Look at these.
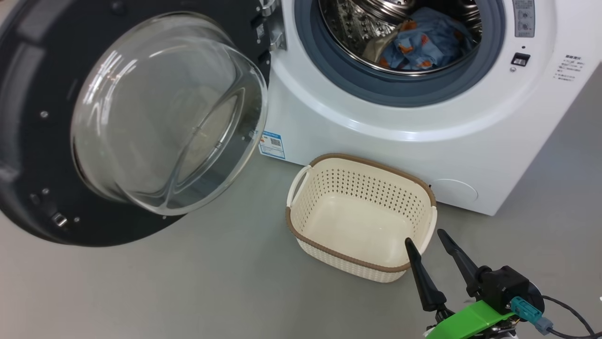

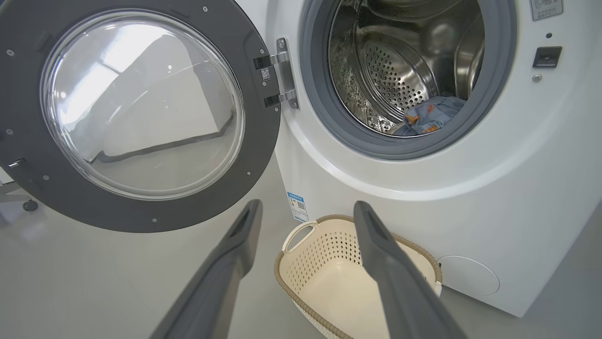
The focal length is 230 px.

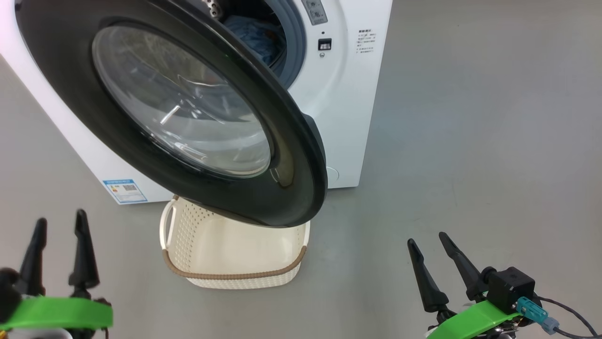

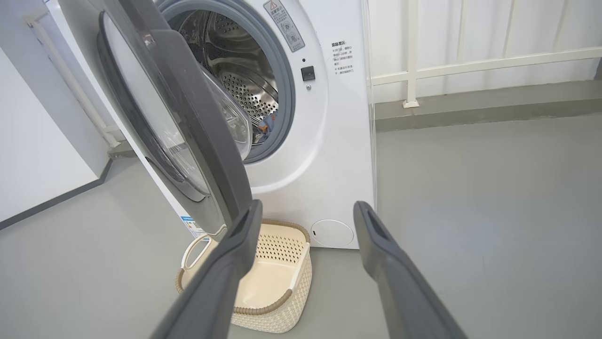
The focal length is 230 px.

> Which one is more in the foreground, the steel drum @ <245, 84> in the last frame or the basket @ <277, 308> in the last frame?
the basket
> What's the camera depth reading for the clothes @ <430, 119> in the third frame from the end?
The depth is 18.2 inches.
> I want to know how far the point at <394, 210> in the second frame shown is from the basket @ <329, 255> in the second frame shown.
8.6 inches or so.
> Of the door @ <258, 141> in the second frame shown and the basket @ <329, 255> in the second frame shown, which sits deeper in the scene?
I think the basket.
